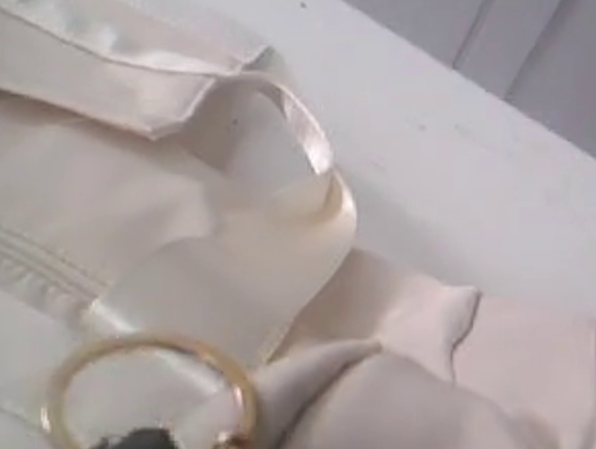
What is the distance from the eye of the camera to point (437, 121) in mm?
472

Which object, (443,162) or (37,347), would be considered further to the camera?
(443,162)

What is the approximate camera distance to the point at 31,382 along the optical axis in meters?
0.268

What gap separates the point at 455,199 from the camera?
1.468ft

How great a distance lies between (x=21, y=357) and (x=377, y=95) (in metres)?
0.249

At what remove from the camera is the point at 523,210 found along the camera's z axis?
0.453 meters

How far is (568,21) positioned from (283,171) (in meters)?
0.582

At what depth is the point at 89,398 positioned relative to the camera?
10.49 inches

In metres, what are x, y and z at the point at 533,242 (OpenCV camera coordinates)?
(0.105, 0.008, 0.443)

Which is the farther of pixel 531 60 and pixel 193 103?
pixel 531 60

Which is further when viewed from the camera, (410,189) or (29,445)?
(410,189)

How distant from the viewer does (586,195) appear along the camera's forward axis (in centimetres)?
46.5

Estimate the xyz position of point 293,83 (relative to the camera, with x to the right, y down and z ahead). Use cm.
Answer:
(-0.2, -6.5, 46.8)

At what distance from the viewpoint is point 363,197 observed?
1.435ft

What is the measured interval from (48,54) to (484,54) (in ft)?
2.187

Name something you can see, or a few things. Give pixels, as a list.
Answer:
- key ring (146, 345)
- gold ring (142, 398)

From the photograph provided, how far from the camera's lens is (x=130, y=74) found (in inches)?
17.03

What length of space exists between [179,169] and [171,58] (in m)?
0.085
